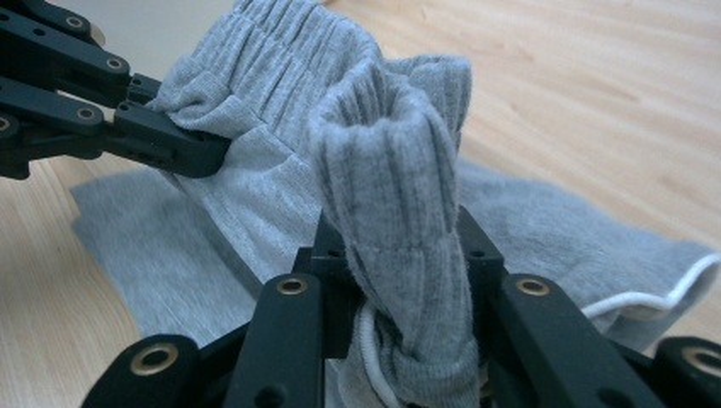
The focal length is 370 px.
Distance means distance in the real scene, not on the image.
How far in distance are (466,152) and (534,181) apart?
4.2 cm

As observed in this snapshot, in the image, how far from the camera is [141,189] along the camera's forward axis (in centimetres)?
21.6

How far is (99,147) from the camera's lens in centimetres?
13.3

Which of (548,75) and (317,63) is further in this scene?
(548,75)

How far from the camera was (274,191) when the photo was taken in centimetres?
12.9

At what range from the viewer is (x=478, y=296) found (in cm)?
7.8

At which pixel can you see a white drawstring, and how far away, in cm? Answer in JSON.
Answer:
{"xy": [369, 354], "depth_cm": 7.5}

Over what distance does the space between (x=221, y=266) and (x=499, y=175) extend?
0.154m

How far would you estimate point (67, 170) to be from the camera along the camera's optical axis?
0.255 m

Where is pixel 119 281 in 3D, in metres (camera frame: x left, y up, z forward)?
(0.126, -0.040, 0.193)

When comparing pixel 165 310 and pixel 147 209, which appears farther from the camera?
pixel 147 209

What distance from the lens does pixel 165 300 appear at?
177mm

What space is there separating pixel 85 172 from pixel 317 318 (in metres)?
0.263

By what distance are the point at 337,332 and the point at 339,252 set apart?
0.67 inches

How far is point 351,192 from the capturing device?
0.060 m

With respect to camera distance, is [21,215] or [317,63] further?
[21,215]

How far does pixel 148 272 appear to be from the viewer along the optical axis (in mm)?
188

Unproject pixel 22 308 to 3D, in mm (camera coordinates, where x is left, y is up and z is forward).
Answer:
(179, -55, 195)
